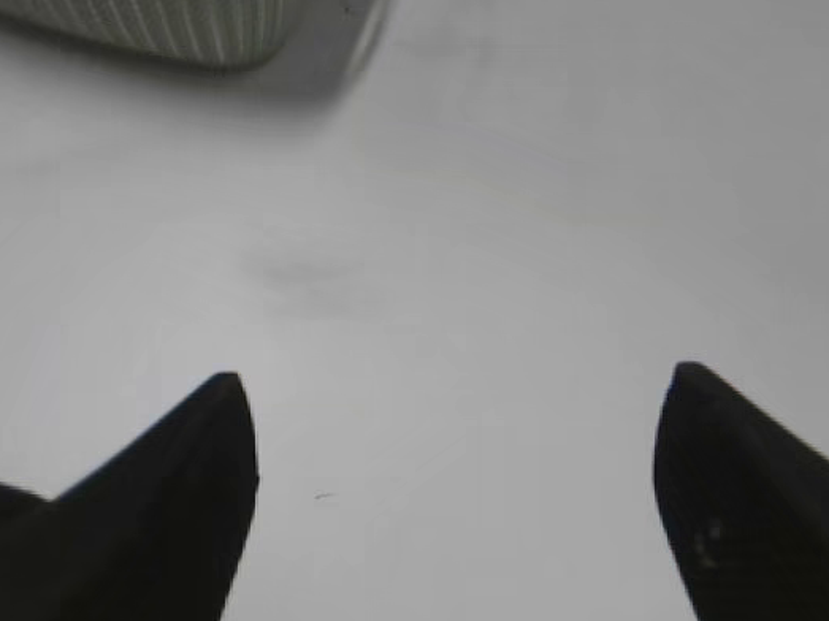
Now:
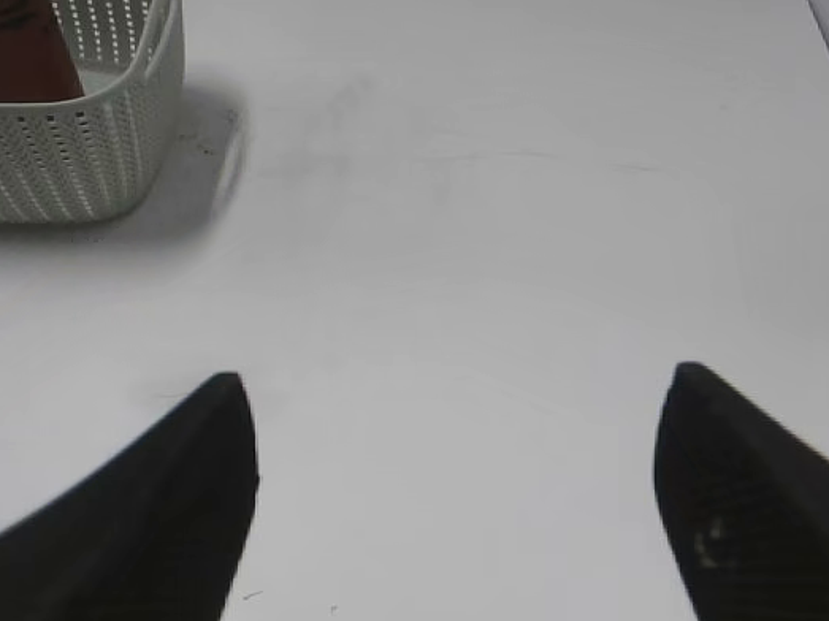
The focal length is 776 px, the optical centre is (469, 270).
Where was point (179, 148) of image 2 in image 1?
[320, 0]
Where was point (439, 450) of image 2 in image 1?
[538, 385]
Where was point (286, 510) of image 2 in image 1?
[373, 412]
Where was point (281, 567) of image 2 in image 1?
[360, 469]
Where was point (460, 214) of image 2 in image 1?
[604, 132]
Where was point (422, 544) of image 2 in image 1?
[504, 478]
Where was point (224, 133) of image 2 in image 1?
out of view
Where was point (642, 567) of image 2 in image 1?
hidden
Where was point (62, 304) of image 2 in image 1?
[182, 150]
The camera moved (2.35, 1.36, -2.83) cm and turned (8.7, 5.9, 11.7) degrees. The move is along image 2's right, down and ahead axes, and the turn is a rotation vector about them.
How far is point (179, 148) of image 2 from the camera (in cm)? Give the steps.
In image 1: (320, 0)
Lens distortion: small
With the camera's turn undone = (320, 0) rotated by (-8.7, -5.9, -11.7) degrees = (203, 163)
Parallax in x = 203 − 179 = 24 px
Pixels from centre = 203 − 469 = -266 px
Depth = (focal length × move right − pixels from centre × move ahead) ÷ parallax = (776 × 2.35 − (-266) × (-2.83)) ÷ 24 = (1823.6 − 752.78) ÷ 24 = 1070.82 ÷ 24 = 44.6 cm
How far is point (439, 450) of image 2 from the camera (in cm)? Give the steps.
In image 1: (538, 385)
Lens distortion: small
With the camera's turn undone = (538, 385) rotated by (-8.7, -5.9, -11.7) degrees = (494, 499)
Parallax in x = 494 − 439 = 55 px
Pixels from centre = 494 − 469 = 25 px
Depth = (focal length × move right − pixels from centre × move ahead) ÷ parallax = (776 × 2.35 − 25 × (-2.83)) ÷ 55 = (1823.6 − (-70.75)) ÷ 55 = 1894.35 ÷ 55 = 34.4 cm
